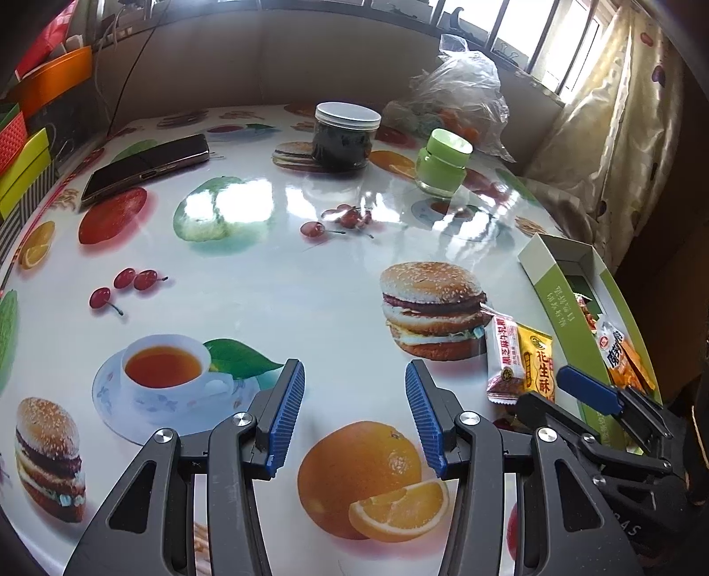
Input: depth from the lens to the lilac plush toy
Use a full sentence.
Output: I'd need a view that shows the lilac plush toy, and this one doesn't.
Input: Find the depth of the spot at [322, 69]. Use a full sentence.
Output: Relative to the camera, the spot at [322, 69] sits at a depth of 36.0 centimetres.
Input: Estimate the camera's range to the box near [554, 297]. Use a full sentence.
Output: Measured from the camera, the box near [554, 297] is 19.4 centimetres away.
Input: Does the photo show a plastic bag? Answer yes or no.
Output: yes
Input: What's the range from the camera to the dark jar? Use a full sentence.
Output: From the viewpoint of this photo, the dark jar is 24.2 centimetres away.
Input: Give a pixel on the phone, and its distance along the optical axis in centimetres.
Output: [146, 166], 20.5 centimetres
